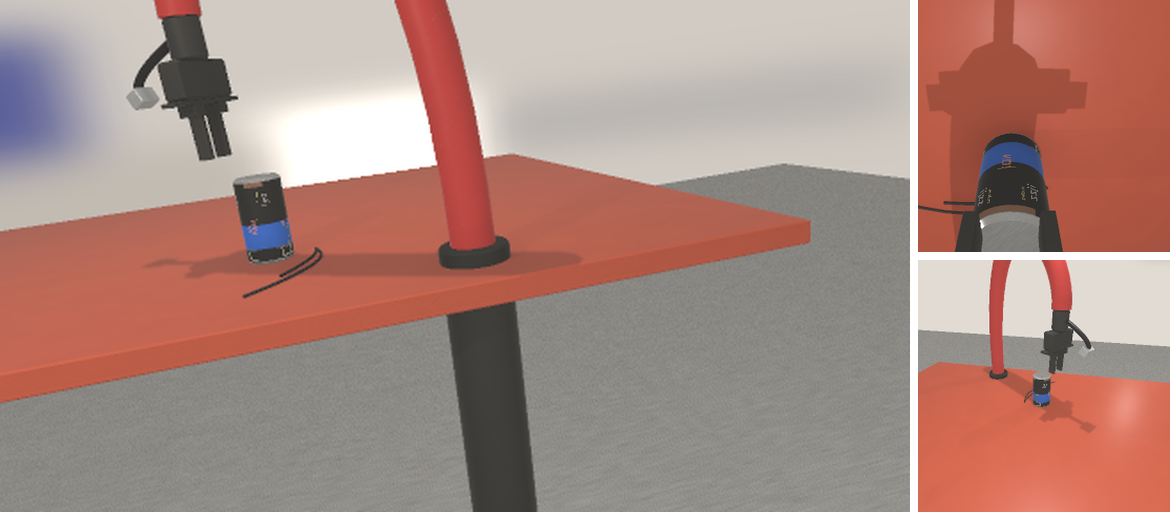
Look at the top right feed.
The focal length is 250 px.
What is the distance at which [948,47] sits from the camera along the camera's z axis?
0.713 ft

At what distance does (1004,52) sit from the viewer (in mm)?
227

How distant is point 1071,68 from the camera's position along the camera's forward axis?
9.52 inches

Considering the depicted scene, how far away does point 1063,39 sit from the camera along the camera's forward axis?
228 millimetres

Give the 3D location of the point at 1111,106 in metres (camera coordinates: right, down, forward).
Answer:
(0.075, -0.022, 0.267)

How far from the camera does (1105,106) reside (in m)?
0.266

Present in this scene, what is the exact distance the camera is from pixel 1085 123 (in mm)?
273

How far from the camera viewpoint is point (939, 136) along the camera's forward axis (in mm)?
260

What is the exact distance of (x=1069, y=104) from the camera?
26.0 cm

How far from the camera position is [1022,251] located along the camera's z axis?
18.2 centimetres
